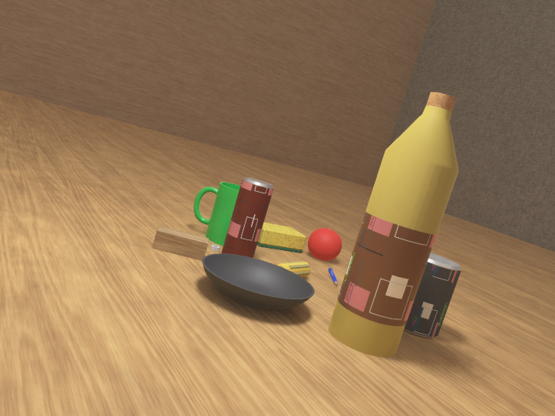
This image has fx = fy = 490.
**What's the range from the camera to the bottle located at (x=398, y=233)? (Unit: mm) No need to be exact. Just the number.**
548

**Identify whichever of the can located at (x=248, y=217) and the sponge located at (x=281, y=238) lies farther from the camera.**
sponge

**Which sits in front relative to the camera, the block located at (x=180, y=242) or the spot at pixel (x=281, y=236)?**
block located at (x=180, y=242)

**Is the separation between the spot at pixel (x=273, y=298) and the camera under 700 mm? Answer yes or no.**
yes

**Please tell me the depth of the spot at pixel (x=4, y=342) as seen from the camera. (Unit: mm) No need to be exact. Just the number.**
379

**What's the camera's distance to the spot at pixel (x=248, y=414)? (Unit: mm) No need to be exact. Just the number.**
378

